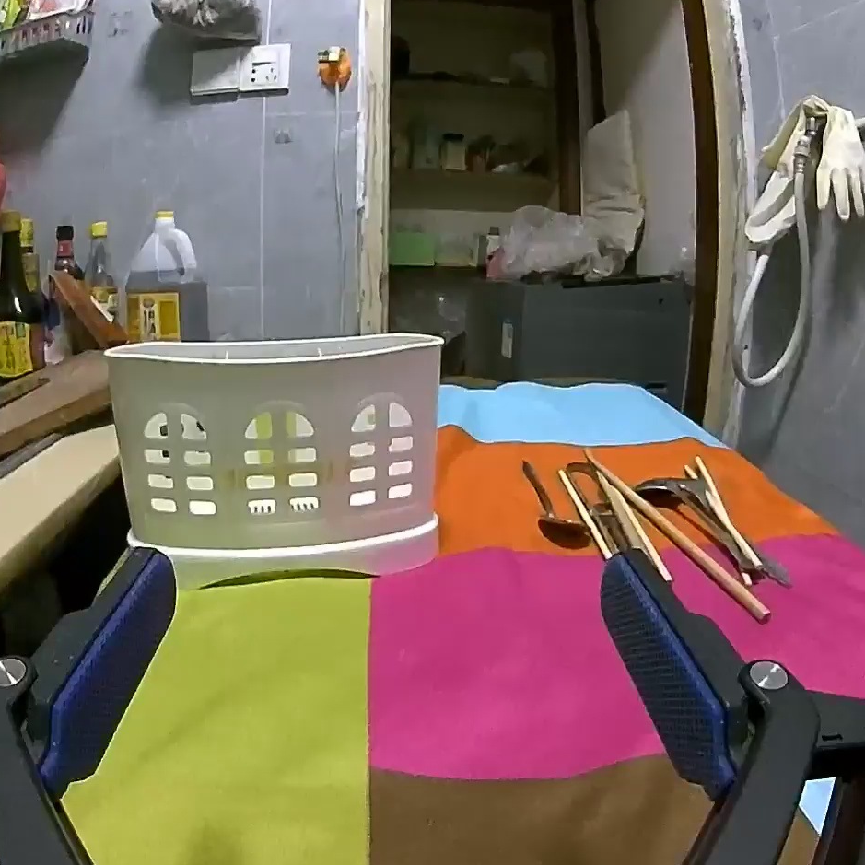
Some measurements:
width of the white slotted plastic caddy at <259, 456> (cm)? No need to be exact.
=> 18
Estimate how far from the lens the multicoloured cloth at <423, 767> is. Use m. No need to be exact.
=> 0.17
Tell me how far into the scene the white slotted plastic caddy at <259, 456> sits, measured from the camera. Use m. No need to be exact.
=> 0.28
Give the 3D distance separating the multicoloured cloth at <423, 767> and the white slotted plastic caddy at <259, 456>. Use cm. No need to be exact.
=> 17
